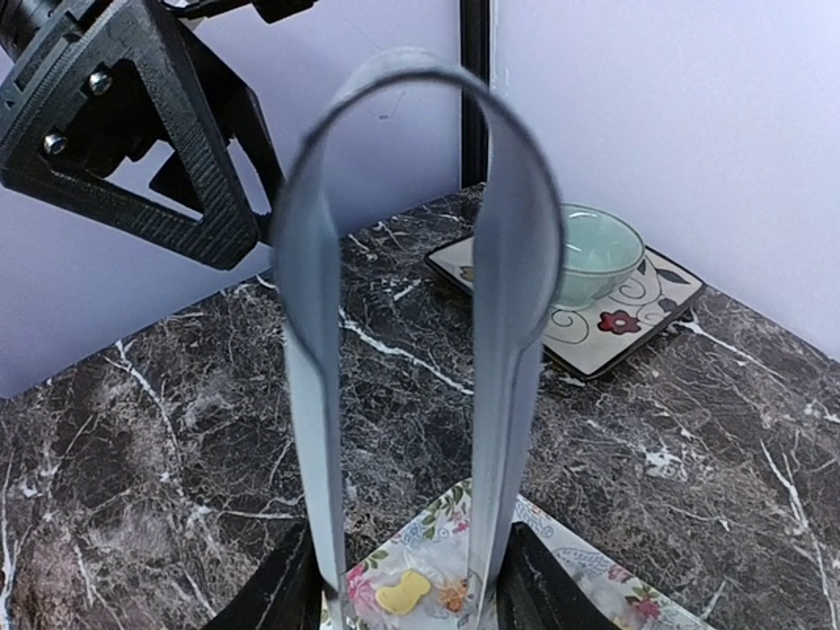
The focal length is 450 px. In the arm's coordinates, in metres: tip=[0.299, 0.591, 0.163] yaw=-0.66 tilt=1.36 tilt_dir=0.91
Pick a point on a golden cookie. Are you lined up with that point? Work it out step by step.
Golden cookie: at (400, 597)
Where the gripper would land if it went straight down: below the image
Offset right in the image ≈ -0.008 m
Offset up in the image ≈ 0.029 m
Image right, in the arm's axes = (cos(yaw), sin(yaw)) = (cos(-0.66), sin(-0.66)) = (0.790, -0.613)
Image up, in the arm's axes = (-sin(yaw), cos(yaw)) = (0.613, 0.790)
Move = offset right × image right + offset up × image up = -0.008 × (0.790, -0.613) + 0.029 × (0.613, 0.790) = (0.011, 0.028) m
Target = tip + move = (0.299, 0.591) + (0.011, 0.028) = (0.310, 0.619) m
Length of the move = √(0.011² + 0.028²) = 0.030 m
Lined up (within 0.02 m)? 0.030 ≥ 0.02, so no
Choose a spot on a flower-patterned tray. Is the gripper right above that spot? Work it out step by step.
Flower-patterned tray: at (591, 340)
Where the gripper would land if it went straight down: below the image
Offset right in the image ≈ 0.143 m
Offset up in the image ≈ 0.216 m
Image right, in the arm's axes = (cos(yaw), sin(yaw)) = (cos(-0.66), sin(-0.66)) = (0.790, -0.613)
Image up, in the arm's axes = (-sin(yaw), cos(yaw)) = (0.613, 0.790)
Move = offset right × image right + offset up × image up = 0.143 × (0.790, -0.613) + 0.216 × (0.613, 0.790) = (0.245, 0.083) m
Target = tip + move = (0.299, 0.591) + (0.245, 0.083) = (0.544, 0.674) m
Length of the move = √(0.245² + 0.083²) = 0.259 m
Lined up (within 0.02 m)? 0.259 ≥ 0.02, so no
